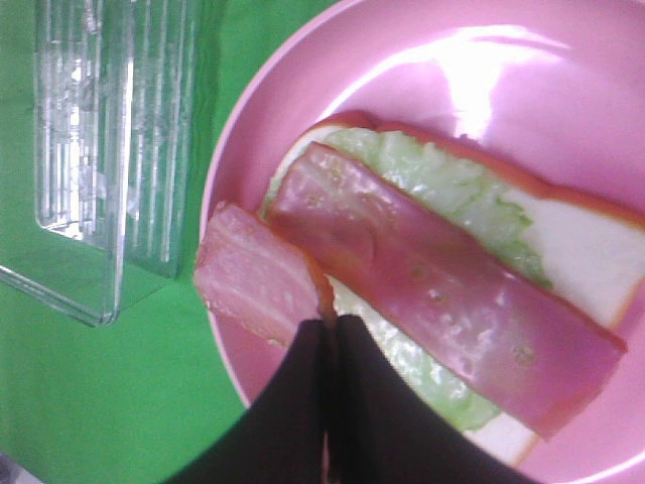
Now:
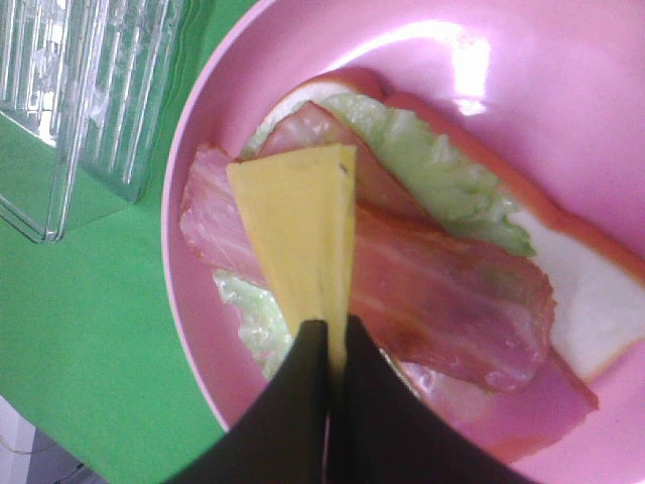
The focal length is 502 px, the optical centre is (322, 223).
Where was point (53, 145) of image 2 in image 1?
[98, 244]
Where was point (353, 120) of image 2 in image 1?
[351, 150]
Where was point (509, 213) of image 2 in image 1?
[501, 194]
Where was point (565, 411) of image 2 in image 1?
[600, 361]
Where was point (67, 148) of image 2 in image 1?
[113, 235]
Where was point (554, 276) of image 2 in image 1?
[554, 238]
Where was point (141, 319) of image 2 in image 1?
[197, 389]
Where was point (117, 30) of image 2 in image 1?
[139, 133]
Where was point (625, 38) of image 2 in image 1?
[556, 31]
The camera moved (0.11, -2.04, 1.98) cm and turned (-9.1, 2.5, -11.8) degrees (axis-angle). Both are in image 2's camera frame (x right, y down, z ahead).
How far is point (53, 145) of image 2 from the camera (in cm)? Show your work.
In image 1: (98, 244)
Lens distortion: small
Corrected for the turn = (98, 244) rotated by (9.1, -2.5, 11.8) degrees = (77, 114)
Shift in y = 114 - 145 = -31 px
Pixels from centre = 114 - 223 = -109 px
Depth = (focal length * move down - pixels from centre * move ahead) / shift = (502 * (-2.04) - (-109) * 1.98) / (-31) = (-1024.08 - (-215.82)) / (-31) = -808.26 / (-31) = 26.1 cm
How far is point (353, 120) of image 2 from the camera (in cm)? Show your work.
In image 1: (351, 150)
Lens distortion: small
Corrected for the turn = (351, 150) rotated by (9.1, -2.5, 11.8) degrees = (353, 72)
Shift in y = 72 - 120 = -48 px
Pixels from centre = 72 - 223 = -151 px
Depth = (focal length * move down - pixels from centre * move ahead) / shift = (502 * (-2.04) - (-151) * 1.98) / (-48) = (-1024.08 - (-298.98)) / (-48) = -725.1 / (-48) = 15.1 cm
